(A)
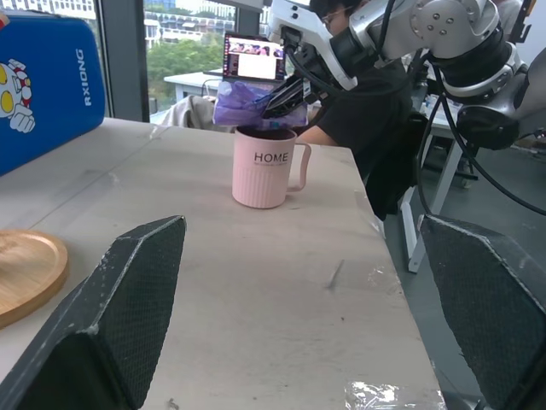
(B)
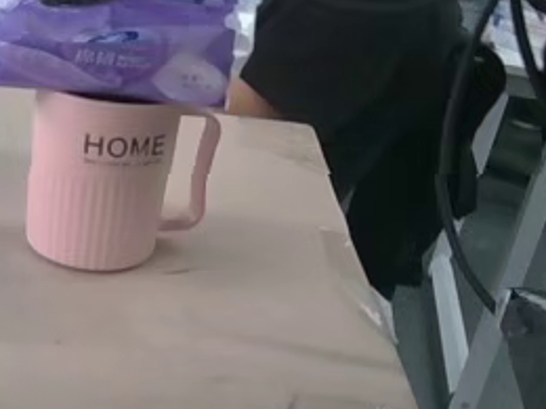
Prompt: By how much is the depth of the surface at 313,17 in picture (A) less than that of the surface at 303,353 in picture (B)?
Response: 6.7 cm

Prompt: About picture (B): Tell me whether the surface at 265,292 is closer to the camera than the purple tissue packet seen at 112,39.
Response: No

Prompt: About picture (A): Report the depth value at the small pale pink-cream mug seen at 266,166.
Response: 40.8 cm

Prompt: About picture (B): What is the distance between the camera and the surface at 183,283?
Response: 44.2 cm

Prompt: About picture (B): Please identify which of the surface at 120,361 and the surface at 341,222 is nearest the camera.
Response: The surface at 120,361

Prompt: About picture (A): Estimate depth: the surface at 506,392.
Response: 6.3 cm

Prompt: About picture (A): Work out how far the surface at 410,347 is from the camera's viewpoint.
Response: 26.6 cm

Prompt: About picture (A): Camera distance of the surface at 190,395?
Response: 21.2 cm

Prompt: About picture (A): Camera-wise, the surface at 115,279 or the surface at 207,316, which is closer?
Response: The surface at 115,279

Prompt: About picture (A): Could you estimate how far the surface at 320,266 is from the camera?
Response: 34.7 cm

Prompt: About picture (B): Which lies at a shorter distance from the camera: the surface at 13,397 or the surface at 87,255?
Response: The surface at 13,397

